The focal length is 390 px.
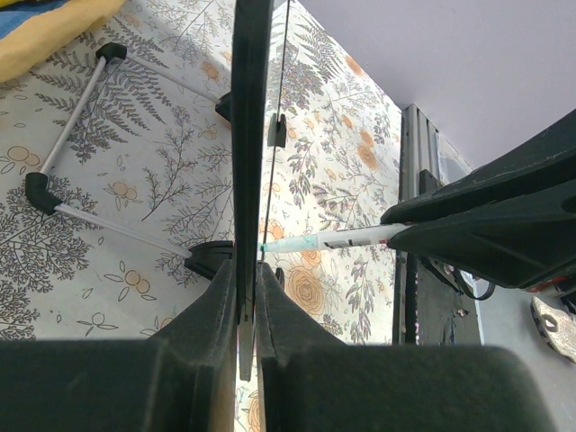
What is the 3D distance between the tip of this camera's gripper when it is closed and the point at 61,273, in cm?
11.4

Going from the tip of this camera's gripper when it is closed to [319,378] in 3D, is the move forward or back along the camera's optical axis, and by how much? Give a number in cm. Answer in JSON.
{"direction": "back", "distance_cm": 11.6}

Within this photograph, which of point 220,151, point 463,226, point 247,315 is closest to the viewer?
point 247,315

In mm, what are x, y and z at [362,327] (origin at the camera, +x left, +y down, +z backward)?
(-64, 97, -344)

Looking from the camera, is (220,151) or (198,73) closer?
(220,151)

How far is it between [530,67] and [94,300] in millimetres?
770

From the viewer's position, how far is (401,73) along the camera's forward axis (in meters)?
0.73

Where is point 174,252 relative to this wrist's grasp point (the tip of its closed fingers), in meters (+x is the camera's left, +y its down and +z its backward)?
(0.059, 0.004, -0.099)

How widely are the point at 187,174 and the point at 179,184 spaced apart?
1.4cm

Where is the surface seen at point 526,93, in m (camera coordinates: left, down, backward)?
(-0.420, -0.217, -0.720)

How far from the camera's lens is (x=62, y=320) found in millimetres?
183

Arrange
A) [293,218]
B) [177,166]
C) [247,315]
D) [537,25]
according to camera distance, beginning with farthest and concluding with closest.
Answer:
1. [537,25]
2. [293,218]
3. [177,166]
4. [247,315]

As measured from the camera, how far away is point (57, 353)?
31 millimetres

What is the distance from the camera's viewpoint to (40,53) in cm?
22.3

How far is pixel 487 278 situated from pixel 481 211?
4.9 cm

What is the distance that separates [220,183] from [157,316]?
0.407ft

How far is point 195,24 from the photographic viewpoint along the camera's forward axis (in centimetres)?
39.3

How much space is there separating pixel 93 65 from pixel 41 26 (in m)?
0.05

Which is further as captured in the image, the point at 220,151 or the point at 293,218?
the point at 293,218

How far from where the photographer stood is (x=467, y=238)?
8.05 inches

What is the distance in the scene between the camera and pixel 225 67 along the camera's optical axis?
39.0cm

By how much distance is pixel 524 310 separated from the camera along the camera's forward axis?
0.63 metres

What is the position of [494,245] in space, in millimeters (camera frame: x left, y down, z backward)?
(-105, 15, -207)

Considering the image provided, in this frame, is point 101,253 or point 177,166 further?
point 177,166

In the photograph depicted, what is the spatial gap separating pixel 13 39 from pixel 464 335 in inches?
19.55

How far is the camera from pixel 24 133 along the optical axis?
8.42 inches

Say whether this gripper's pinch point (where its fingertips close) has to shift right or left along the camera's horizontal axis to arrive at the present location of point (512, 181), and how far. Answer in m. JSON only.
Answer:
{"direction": "right", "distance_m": 0.126}
